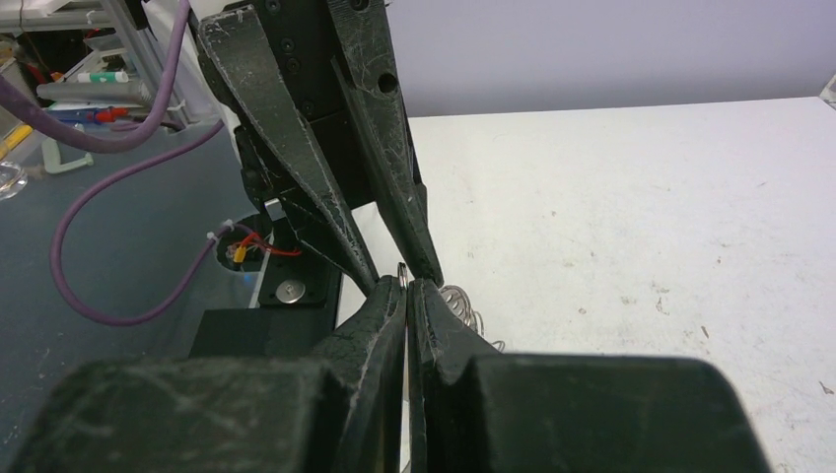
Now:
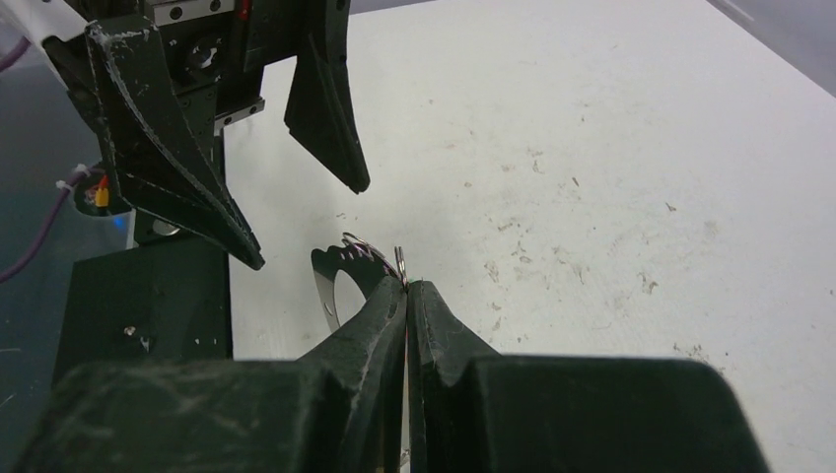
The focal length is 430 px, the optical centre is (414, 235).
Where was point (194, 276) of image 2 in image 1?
[302, 349]
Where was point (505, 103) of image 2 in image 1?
[632, 228]
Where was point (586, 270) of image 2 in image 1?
hidden
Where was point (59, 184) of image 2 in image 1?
[209, 235]
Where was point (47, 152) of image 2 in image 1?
[206, 203]
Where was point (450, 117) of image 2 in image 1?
[571, 234]
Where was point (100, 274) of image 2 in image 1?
[223, 327]
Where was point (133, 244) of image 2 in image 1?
[255, 304]
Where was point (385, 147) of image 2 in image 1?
[502, 253]
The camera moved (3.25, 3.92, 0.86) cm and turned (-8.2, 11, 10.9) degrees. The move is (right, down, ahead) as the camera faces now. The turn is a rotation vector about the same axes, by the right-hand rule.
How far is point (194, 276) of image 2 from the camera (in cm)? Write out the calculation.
Same point in image 1: (302, 349)
Lens distortion: small
With the camera's turn undone = (302, 349) rotated by (8.2, -11, -10.9) degrees = (233, 318)
Disparity in y = 318 − 276 = 42 px
Pixels from centre = 318 − 235 = 83 px
Depth = (focal length × move down − pixels from centre × move ahead) ÷ disparity = (430 × 3.92 − 83 × 0.86) ÷ 42 = (1685.6 − 71.38) ÷ 42 = 1614.22 ÷ 42 = 38.4 cm
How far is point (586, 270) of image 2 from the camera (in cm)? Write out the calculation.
Same point in image 1: hidden, so can't triangulate
Depth by eye ≈ 37.7 cm
